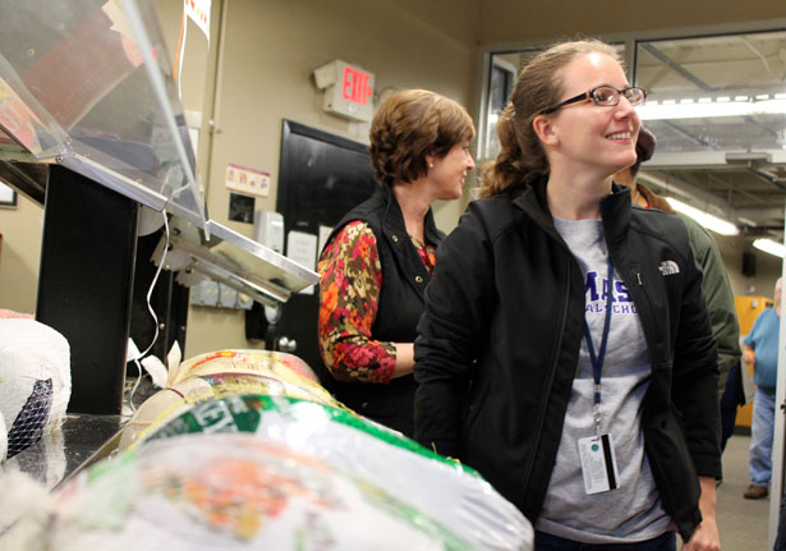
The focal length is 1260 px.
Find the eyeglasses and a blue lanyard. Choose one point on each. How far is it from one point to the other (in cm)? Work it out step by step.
Eyeglasses: pixel (603, 97), depth ≈ 198.3 cm
Blue lanyard: pixel (601, 350), depth ≈ 190.7 cm
Offset across the image ≈ 39.5 cm
Depth offset = 198.3 - 190.7 = 7.6 cm
Straight-line distance = sqrt(offset across the image^2 + depth offset^2) = sqrt(39.5^2 + 7.6^2) = 40.2 cm
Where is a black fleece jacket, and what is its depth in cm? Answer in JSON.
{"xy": [539, 343], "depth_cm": 189.9}
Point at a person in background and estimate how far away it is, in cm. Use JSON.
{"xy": [391, 256], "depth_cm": 238.9}
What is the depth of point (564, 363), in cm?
189.1
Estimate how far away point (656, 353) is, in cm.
191.5
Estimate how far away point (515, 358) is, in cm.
190.6
